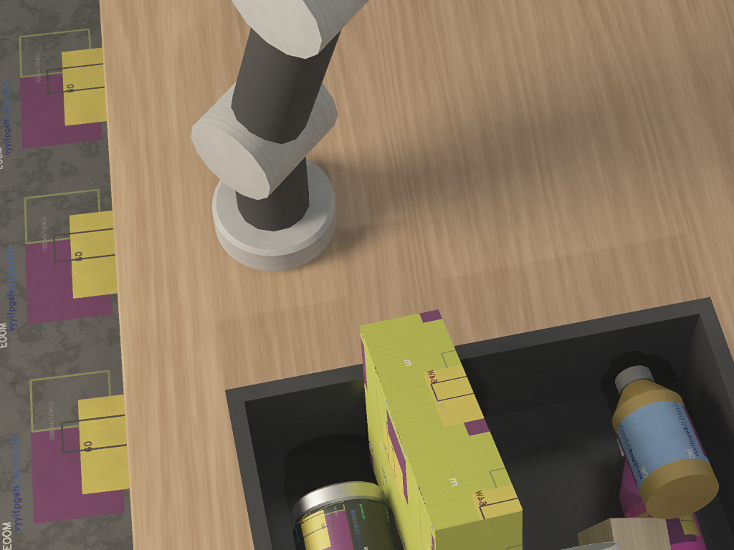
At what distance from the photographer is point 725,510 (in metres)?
1.427

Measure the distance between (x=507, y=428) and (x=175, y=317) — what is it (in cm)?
31.2

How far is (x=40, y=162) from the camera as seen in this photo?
270.8cm

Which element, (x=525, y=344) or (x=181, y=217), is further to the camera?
(x=181, y=217)

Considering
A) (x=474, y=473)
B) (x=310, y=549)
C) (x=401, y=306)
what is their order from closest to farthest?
(x=474, y=473) < (x=310, y=549) < (x=401, y=306)

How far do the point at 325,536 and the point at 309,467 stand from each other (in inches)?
5.87

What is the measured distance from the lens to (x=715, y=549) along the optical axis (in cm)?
141.3

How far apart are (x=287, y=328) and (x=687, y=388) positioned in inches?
13.90

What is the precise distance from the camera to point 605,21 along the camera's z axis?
66.87 inches

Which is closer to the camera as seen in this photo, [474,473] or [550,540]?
[474,473]

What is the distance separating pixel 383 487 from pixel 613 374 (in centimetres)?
22.6

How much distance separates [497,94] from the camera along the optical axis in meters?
1.656

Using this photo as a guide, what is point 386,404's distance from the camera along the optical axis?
4.185 ft

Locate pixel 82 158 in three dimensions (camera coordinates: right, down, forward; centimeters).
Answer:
(-44.8, -18.3, 271.0)

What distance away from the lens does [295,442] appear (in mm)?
1442

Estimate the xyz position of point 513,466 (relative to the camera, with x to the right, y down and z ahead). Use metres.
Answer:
(0.124, 0.162, 1.454)

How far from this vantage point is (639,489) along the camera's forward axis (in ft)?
4.370
